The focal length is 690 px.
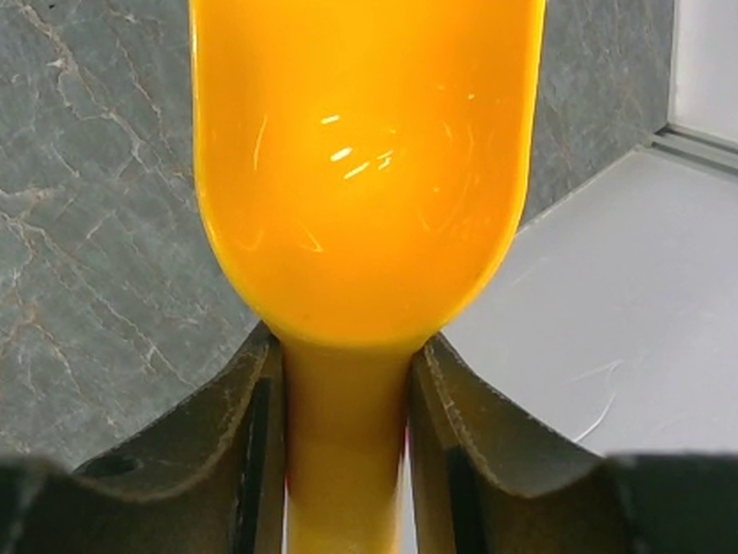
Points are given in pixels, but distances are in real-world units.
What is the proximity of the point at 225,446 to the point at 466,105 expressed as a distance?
0.205 feet

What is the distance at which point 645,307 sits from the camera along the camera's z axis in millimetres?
620

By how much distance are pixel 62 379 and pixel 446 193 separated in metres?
0.392

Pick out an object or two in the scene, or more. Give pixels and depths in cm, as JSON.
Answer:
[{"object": "glossy yellow-orange scoop", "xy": [372, 75], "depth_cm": 10.4}]

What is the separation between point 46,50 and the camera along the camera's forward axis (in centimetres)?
34.7

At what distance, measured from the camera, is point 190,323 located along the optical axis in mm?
477

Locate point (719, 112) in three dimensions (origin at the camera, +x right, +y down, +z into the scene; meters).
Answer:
(0.371, -0.174, 0.724)

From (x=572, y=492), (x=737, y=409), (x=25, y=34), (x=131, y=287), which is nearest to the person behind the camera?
(x=572, y=492)

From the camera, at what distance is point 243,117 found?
0.108 meters

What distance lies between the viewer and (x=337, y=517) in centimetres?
13.2

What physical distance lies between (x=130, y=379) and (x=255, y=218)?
15.33 inches

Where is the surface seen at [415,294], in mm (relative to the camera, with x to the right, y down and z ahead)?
(8, 3, 116)

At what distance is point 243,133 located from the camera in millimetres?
109

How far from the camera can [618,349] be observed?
0.591 m

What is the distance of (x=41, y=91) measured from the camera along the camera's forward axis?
0.354 m

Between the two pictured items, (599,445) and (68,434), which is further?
(599,445)

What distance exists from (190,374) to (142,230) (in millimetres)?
122

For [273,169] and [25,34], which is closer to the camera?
[273,169]
